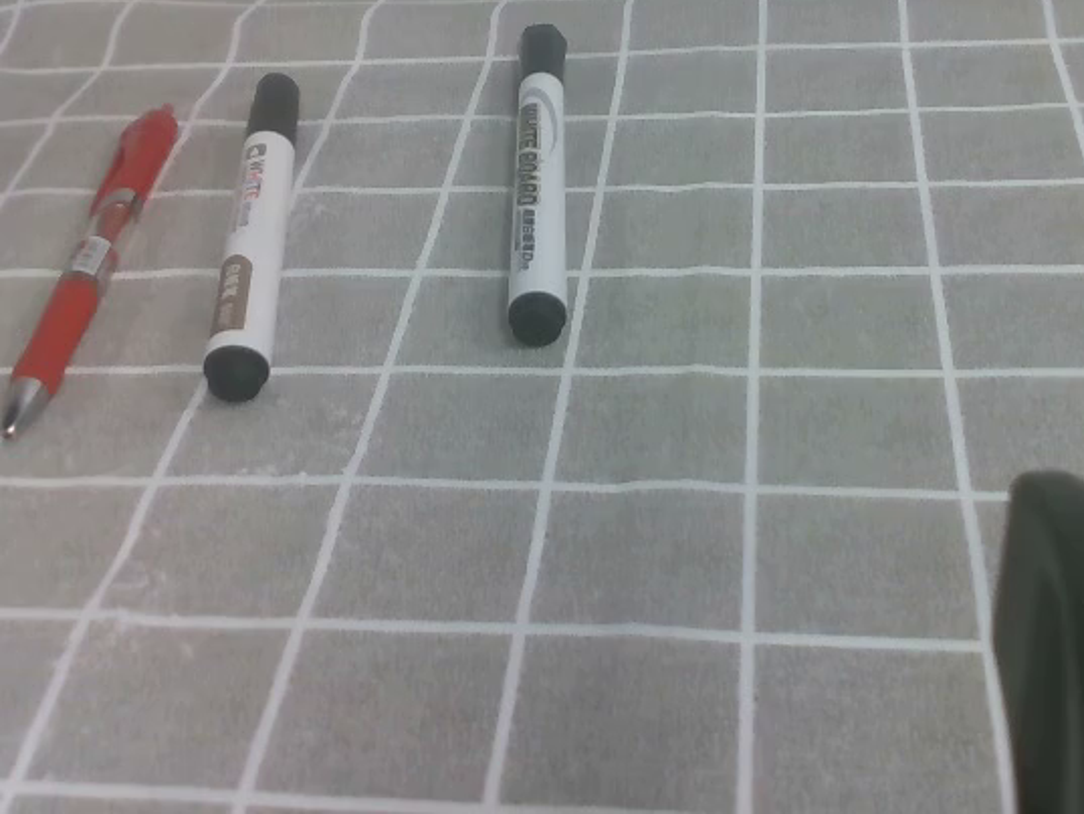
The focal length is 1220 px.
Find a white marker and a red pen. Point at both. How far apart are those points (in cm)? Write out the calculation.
White marker: pixel (249, 235), depth ≈ 34.2 cm
Red pen: pixel (83, 267), depth ≈ 34.6 cm
Offset across the image ≈ 4.8 cm
Depth offset = 34.6 − 34.2 = 0.4 cm
Total distance = √(offset across the image² + depth offset²) = √(4.8² + 0.4²) = 4.8 cm
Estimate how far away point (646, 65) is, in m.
0.415
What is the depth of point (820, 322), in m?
0.315
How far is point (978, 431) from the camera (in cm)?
28.5
